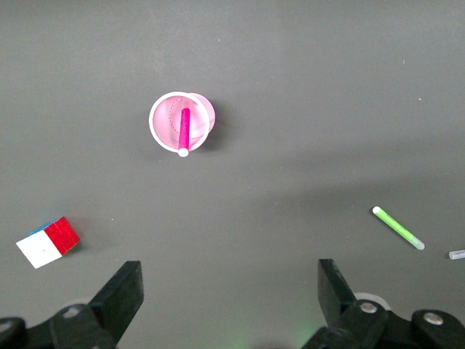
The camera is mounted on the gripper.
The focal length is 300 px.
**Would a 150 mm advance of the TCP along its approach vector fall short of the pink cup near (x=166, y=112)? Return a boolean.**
true

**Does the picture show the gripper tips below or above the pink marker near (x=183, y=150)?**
below

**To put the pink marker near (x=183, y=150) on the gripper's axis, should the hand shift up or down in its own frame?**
up

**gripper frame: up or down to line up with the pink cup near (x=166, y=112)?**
up

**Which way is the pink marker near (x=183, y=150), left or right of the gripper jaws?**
left

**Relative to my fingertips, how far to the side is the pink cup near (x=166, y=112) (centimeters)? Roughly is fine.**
left: 13

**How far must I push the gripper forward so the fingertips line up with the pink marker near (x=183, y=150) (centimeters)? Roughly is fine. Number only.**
28

